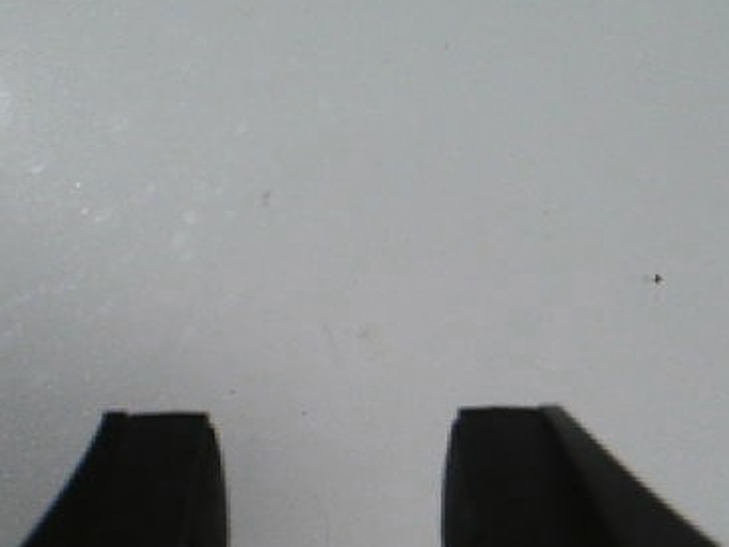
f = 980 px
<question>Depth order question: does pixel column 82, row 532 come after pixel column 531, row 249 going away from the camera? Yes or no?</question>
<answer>no</answer>
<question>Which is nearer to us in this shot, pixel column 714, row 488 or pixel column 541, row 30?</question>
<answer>pixel column 714, row 488</answer>
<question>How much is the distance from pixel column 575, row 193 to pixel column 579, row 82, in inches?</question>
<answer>2.1 inches</answer>
